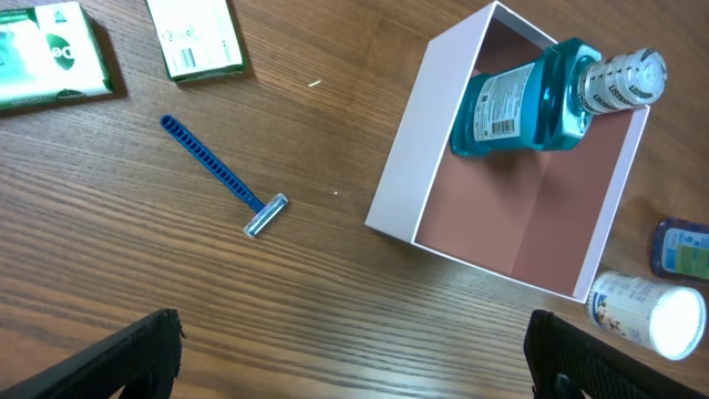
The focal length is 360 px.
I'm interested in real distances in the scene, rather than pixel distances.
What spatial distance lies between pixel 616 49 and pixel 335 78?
35.9cm

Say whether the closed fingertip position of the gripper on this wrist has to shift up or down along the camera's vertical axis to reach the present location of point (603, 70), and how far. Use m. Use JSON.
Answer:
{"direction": "up", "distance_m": 0.113}

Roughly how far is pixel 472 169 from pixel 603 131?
13.2 cm

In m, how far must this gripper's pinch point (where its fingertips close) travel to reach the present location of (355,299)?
0.26

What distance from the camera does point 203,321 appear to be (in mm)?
300

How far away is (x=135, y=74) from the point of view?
0.27m

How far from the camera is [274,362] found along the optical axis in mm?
322

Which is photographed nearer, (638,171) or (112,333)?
(112,333)

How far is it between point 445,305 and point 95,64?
14.32 inches

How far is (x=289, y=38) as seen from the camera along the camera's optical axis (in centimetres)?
30.5

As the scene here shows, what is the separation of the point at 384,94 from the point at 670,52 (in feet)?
1.35

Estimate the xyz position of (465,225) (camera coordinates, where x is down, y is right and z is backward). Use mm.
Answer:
(26, 116, -376)

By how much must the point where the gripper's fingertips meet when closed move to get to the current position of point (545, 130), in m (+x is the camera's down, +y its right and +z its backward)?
(-0.084, 0.137, -0.160)

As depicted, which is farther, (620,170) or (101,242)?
(620,170)

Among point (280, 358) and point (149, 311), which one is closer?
point (149, 311)

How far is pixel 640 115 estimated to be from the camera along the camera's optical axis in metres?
0.33

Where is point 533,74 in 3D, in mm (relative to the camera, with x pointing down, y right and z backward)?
(-93, 131, -263)

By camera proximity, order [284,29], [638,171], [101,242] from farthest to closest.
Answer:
[638,171], [284,29], [101,242]

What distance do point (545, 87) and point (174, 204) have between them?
293 mm

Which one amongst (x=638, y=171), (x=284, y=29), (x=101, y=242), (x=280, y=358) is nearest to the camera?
(x=101, y=242)

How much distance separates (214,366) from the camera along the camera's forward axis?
0.31 meters

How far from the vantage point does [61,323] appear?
0.878 feet

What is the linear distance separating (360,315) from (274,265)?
9.8 centimetres

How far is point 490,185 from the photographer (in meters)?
0.38

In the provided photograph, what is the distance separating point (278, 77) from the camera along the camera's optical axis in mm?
305

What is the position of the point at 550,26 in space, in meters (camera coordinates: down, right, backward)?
(-0.194, 0.216, -0.396)

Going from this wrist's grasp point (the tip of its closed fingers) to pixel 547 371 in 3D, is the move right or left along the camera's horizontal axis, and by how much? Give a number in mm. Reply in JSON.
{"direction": "right", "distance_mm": 47}
